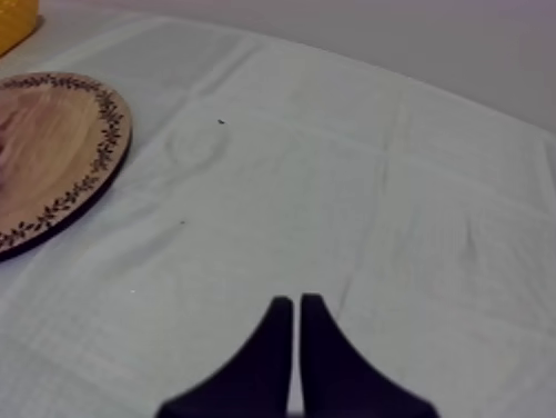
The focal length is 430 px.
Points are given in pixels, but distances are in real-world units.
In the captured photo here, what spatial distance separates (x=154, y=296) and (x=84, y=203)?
0.098m

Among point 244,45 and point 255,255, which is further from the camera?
point 244,45

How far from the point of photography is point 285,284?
0.311m

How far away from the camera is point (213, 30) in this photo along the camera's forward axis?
0.576 metres

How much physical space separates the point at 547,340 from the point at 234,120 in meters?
0.366

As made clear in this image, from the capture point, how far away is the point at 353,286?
0.319 meters

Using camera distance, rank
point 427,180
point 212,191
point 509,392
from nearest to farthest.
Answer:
point 509,392, point 212,191, point 427,180

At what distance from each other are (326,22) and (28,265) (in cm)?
47.8

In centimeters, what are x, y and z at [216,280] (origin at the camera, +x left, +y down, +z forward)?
(4.4, 5.1, 30.5)

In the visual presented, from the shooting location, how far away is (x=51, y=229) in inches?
11.67

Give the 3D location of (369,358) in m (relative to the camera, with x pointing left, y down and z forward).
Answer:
(-0.061, 0.102, 0.277)

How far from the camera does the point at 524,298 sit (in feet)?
1.087

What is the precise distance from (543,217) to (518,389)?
0.223 metres

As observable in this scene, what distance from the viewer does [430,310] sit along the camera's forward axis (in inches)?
12.33

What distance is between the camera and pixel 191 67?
19.60 inches

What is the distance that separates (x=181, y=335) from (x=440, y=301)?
0.198 m

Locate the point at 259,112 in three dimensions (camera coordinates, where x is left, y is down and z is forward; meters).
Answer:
(0.021, -0.102, 0.453)

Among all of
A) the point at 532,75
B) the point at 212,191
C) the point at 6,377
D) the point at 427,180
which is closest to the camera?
the point at 6,377

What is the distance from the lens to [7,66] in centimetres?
45.9

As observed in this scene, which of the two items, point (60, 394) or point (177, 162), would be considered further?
point (177, 162)

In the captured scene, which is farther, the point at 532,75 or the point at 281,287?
the point at 532,75

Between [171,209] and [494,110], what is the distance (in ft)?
1.542

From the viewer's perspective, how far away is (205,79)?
48.3cm
